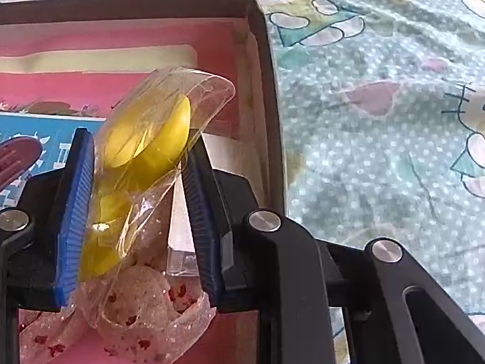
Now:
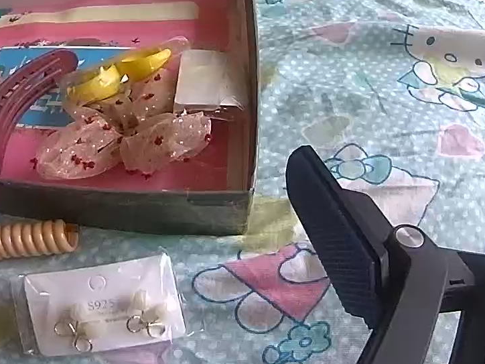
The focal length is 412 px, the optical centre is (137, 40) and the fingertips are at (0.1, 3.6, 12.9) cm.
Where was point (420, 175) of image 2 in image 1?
[473, 312]
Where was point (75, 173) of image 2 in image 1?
[41, 361]
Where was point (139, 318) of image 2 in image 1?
out of view
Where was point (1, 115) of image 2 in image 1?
out of view
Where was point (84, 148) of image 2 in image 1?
[50, 322]
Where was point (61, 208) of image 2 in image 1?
out of view
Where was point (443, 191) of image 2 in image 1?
out of view
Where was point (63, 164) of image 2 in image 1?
[25, 346]
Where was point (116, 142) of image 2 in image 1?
[91, 309]
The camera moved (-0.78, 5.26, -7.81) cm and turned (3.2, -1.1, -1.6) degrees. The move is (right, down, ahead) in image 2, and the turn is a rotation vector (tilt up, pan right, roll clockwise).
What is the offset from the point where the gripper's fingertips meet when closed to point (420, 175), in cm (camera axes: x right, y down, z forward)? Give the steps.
In image 1: (473, 312)
Lens distortion: too large to triangulate
Depth: about 16.8 cm
Right of the camera: about 14.7 cm
Down from the camera: about 7.0 cm
Offset = (right, down, depth) - fingertips = (14.7, 7.0, 16.8) - (0.1, 3.6, 12.9) = (14.6, 3.4, 3.9) cm
Would closing now pinch that exact spot? no
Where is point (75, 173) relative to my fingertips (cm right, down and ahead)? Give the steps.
In image 1: (41, 361)
Lens distortion: too large to triangulate
Depth: about 18.3 cm
Right of the camera: about -2.9 cm
Down from the camera: about 6.2 cm
Offset = (right, down, depth) - fingertips = (-2.9, 6.2, 18.3) - (0.1, 3.6, 12.9) = (-3.0, 2.6, 5.4) cm
Would closing now pinch that exact spot? no
